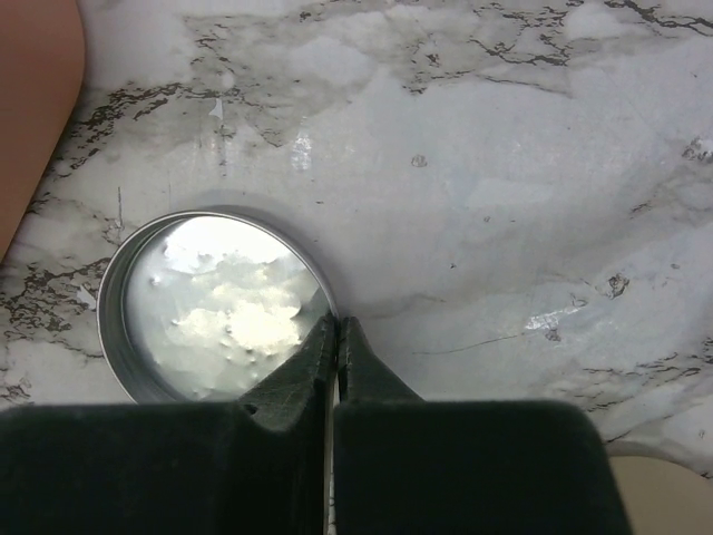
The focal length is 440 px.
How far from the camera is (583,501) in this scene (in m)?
0.030

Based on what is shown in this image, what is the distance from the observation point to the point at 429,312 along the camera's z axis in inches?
5.85

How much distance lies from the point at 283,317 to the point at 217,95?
2.98 inches

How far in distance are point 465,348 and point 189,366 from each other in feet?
0.335

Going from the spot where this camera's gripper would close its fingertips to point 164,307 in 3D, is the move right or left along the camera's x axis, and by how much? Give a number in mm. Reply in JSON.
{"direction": "left", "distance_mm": 66}

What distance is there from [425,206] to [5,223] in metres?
0.136

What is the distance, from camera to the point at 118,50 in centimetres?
13.6

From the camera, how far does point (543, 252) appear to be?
0.457 ft

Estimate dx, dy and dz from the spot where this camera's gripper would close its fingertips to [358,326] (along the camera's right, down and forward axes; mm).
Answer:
(5, -2, -11)

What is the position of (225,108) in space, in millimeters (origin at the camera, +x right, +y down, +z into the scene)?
(-42, -51, 137)

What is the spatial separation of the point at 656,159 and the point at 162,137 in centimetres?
15.4

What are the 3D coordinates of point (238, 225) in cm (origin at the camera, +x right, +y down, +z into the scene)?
(-4.1, -1.5, 14.7)

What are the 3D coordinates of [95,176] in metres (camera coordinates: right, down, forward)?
(-0.090, -0.032, 0.148)

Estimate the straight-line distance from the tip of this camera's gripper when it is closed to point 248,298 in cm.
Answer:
3.5

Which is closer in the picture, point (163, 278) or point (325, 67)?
point (325, 67)

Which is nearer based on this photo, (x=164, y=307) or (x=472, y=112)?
(x=472, y=112)

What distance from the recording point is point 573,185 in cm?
13.3

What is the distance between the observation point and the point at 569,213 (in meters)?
0.135

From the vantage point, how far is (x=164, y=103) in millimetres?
139

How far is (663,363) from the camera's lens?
0.145 meters

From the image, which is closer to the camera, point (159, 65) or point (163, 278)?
point (159, 65)

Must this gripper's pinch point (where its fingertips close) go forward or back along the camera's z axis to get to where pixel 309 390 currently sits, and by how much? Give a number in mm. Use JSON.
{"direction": "back", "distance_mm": 63}

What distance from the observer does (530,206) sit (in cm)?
13.6

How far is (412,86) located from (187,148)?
7.4 centimetres

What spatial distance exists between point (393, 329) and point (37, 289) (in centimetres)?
13.4
